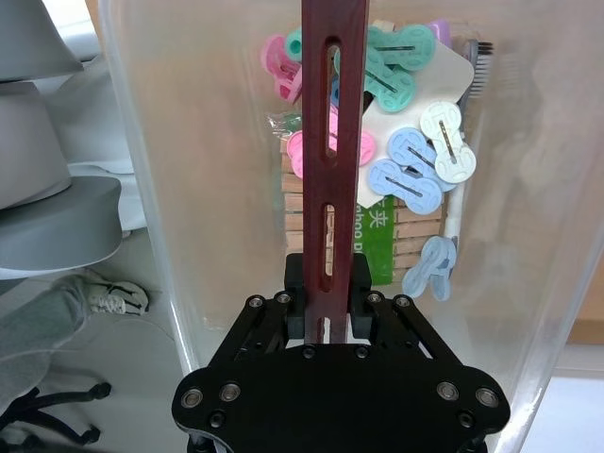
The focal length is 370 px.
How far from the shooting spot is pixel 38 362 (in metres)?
0.94

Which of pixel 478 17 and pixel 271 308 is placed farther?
pixel 478 17

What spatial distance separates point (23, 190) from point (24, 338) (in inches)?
29.43

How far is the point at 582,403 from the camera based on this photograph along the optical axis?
34.4 centimetres

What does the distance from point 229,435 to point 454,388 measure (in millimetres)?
65

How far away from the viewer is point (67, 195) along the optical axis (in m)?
0.41

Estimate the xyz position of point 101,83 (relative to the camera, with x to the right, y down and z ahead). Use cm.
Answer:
(-26.5, -19.1, 48.9)

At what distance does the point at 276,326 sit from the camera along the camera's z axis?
14.3 cm

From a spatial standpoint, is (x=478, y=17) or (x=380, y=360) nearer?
(x=380, y=360)

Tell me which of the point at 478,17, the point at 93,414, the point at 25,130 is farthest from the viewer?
the point at 93,414

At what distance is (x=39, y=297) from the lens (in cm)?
100.4

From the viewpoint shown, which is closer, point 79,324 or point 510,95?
point 510,95

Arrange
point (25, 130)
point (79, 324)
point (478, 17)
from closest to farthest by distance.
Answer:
point (478, 17) < point (25, 130) < point (79, 324)

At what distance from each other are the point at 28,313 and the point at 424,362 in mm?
1130

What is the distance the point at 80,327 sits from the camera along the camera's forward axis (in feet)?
3.54

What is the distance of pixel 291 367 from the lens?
11.6cm

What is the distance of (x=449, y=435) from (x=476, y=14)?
0.26 meters

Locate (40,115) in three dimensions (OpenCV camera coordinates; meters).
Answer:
(-0.287, -0.123, 0.404)

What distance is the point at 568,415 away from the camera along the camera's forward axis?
35.4 cm

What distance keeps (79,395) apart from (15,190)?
141.9 centimetres

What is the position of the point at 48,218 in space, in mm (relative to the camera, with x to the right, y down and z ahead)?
(-252, -9, 368)

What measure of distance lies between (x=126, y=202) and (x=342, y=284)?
550 mm

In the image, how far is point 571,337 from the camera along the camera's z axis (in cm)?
35.6
